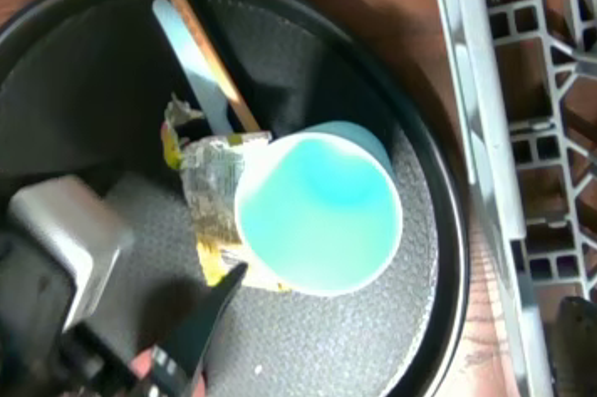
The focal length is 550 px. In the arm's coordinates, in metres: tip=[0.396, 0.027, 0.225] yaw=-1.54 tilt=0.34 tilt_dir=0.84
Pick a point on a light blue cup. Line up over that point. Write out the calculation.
Light blue cup: at (317, 205)
Going straight down, the gripper lands at: (372, 133)
Offset right in the image ≈ -0.028 m
Offset up in the image ≈ -0.042 m
Image right, in the arm's axes = (cos(yaw), sin(yaw)) = (cos(-1.54), sin(-1.54)) = (0.031, -1.000)
Image up, in the arm's axes = (-sin(yaw), cos(yaw)) = (1.000, 0.031)
Move = offset right × image right + offset up × image up = -0.028 × (0.031, -1.000) + (-0.042) × (1.000, 0.031) = (-0.043, 0.027) m
New position = tip + move = (0.396, 0.027) + (-0.043, 0.027) = (0.353, 0.054) m
Length of the move = √((-0.043)² + 0.027²) = 0.051 m
Already lined up (within 0.02 m)? 0.051 ≥ 0.02, so no
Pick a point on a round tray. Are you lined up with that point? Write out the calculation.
Round tray: at (329, 366)
Going straight down, the gripper lands at: (372, 133)
Offset right in the image ≈ -0.022 m
Offset up in the image ≈ -0.157 m
Image right, in the arm's axes = (cos(yaw), sin(yaw)) = (cos(-1.54), sin(-1.54)) = (0.031, -1.000)
Image up, in the arm's axes = (-sin(yaw), cos(yaw)) = (1.000, 0.031)
Move = offset right × image right + offset up × image up = -0.022 × (0.031, -1.000) + (-0.157) × (1.000, 0.031) = (-0.158, 0.017) m
New position = tip + move = (0.396, 0.027) + (-0.158, 0.017) = (0.238, 0.044) m
Length of the move = √((-0.158)² + 0.017²) = 0.159 m
Lined up (within 0.02 m)? 0.159 ≥ 0.02, so no
